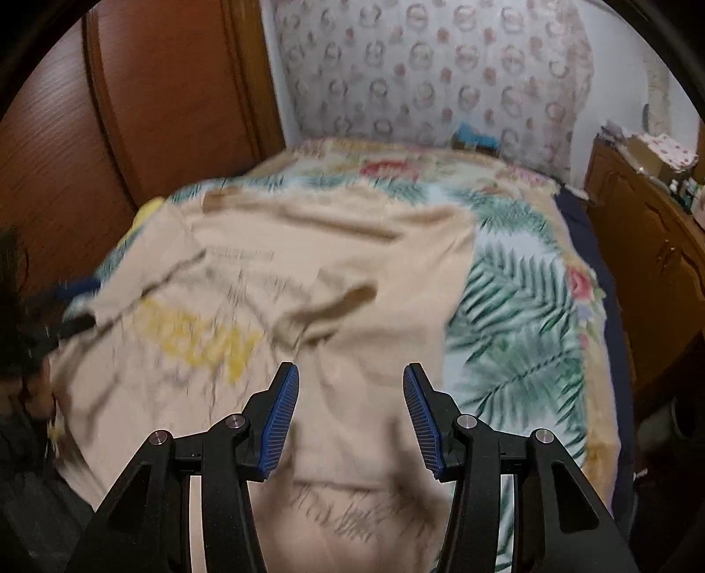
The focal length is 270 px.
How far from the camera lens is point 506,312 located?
0.624ft

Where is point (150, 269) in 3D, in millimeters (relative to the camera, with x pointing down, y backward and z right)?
(-37, -268, -253)

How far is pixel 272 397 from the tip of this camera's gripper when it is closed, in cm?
5.0

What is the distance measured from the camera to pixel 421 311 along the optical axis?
18.9 cm

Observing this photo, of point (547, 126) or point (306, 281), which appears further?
point (547, 126)

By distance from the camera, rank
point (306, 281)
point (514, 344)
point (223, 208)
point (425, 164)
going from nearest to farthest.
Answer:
1. point (514, 344)
2. point (306, 281)
3. point (223, 208)
4. point (425, 164)

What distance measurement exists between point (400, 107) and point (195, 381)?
195.2 centimetres

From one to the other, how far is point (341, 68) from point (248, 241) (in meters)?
1.909

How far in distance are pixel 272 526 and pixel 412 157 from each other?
126.3 cm

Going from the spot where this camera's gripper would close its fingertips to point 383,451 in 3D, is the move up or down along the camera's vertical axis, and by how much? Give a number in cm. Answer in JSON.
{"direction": "down", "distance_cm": 5.0}

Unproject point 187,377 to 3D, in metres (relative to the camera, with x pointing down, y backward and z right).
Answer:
(0.061, -0.178, -0.131)

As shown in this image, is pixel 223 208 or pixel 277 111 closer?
pixel 223 208

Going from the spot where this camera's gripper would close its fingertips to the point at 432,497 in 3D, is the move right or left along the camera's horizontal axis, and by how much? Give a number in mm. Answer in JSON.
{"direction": "right", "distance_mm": 41}

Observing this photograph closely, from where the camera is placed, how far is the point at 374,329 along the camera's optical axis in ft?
0.606

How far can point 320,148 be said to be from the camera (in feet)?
3.880

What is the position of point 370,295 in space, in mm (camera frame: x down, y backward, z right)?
(-3, -209, 12)

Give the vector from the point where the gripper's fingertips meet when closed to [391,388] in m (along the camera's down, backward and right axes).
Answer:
(0.019, -0.034, 0.021)

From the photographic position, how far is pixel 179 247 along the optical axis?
0.289 meters

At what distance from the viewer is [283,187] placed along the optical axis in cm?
37.2

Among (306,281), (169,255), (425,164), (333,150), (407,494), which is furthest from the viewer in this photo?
(333,150)

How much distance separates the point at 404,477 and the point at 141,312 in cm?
29.4

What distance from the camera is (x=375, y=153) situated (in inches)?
44.38

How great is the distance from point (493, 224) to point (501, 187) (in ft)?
2.616

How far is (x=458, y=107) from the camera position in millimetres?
1353

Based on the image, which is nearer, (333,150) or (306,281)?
(306,281)

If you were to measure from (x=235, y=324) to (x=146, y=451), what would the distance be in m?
0.165

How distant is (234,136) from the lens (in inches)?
40.33
